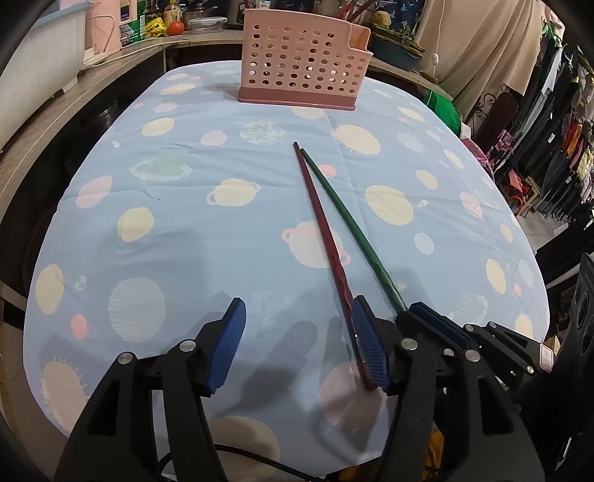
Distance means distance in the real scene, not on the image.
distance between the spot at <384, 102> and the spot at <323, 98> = 6.8 inches
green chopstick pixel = <349, 222>
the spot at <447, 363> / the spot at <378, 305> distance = 3.4 inches
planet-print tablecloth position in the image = <185, 241>
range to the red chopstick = 7.0 inches
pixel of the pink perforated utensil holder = <303, 70>
